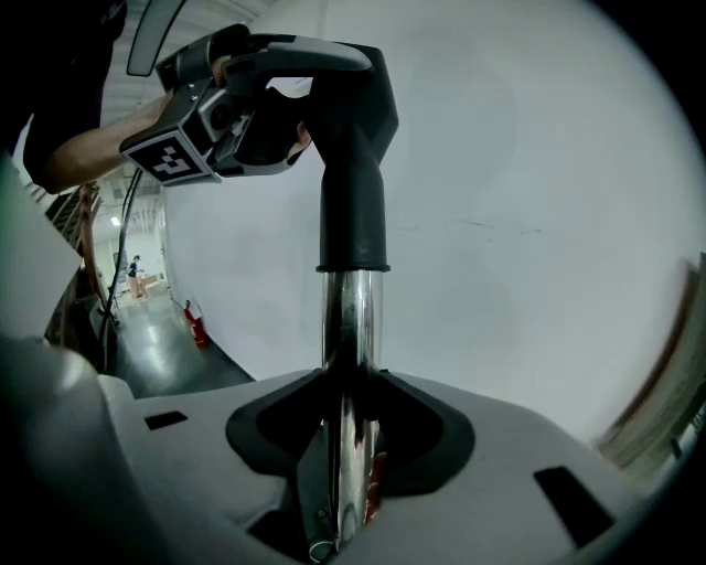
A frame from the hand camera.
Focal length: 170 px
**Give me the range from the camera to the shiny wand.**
3.4 in.

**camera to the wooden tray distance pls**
Not found.

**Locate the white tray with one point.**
No white tray in view.

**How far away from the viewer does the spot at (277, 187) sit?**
16.2 in.

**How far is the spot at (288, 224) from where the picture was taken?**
16.6 in.

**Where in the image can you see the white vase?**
White vase not visible.

